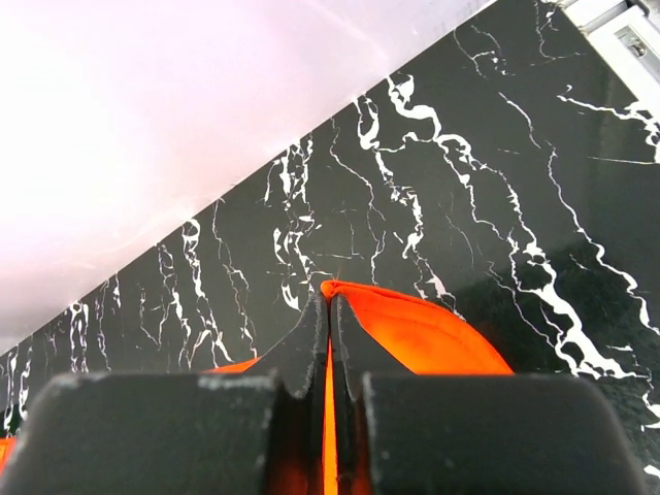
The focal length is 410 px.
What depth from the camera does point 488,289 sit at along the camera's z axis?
26.6cm

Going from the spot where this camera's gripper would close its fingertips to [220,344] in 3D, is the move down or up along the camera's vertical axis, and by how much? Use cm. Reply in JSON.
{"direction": "down", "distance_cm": 6.7}

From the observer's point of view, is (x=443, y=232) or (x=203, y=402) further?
(x=443, y=232)

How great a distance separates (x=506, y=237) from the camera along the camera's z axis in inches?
10.50

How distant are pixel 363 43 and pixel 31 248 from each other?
366mm

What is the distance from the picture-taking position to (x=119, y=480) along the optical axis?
0.029m

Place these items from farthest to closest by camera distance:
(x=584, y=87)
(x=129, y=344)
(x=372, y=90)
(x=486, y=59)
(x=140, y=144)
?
1. (x=129, y=344)
2. (x=372, y=90)
3. (x=140, y=144)
4. (x=486, y=59)
5. (x=584, y=87)

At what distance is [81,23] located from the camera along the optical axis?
0.231m

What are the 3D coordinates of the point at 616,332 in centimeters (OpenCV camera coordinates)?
(15.9, 4.6, 22.6)

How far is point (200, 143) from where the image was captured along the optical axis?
0.346 m

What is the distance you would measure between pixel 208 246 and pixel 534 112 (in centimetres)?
31.1

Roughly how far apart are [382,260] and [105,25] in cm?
23.3

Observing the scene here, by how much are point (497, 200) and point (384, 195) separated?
0.086 m

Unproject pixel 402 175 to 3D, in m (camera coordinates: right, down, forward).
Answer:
(0.054, -0.059, 0.316)

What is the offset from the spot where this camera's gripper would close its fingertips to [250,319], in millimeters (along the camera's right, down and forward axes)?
(-74, 41, 214)

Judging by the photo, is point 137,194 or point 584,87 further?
point 137,194

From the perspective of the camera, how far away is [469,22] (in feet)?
1.032

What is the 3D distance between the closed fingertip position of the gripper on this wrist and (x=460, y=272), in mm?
156

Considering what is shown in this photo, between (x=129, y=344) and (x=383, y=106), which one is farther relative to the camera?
(x=129, y=344)

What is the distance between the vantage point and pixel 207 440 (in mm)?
31

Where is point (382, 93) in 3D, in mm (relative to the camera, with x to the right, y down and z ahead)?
(41, -135, 342)

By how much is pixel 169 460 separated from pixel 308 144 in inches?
14.16

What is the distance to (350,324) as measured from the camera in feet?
0.368

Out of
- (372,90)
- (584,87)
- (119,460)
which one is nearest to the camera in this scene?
(119,460)

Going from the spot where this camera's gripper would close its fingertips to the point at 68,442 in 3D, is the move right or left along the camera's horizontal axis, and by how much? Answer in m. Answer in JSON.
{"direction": "left", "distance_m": 0.019}

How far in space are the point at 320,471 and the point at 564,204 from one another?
0.246m

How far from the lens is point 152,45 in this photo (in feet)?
0.838
